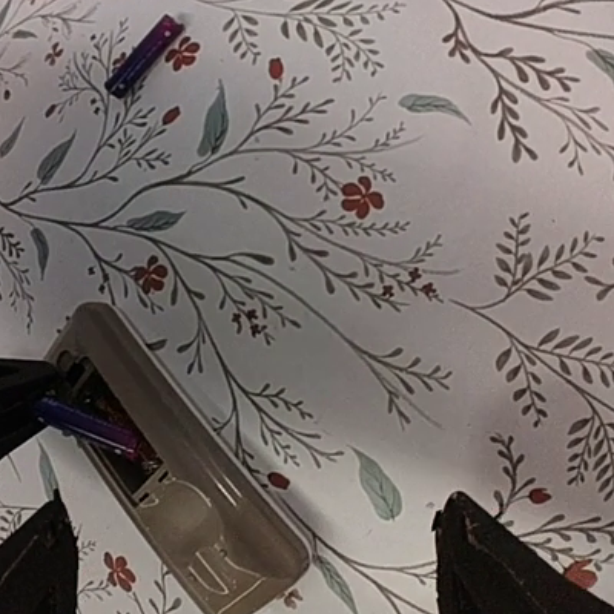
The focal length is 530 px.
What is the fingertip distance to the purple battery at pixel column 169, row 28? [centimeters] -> The purple battery at pixel column 169, row 28 is 19.5 centimeters away.
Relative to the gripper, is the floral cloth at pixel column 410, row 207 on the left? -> no
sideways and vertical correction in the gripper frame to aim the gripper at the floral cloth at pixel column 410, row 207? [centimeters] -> Shift 5.1 centimeters to the right and 3.3 centimeters up.
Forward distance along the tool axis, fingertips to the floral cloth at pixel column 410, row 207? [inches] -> Approx. 3.5 inches.
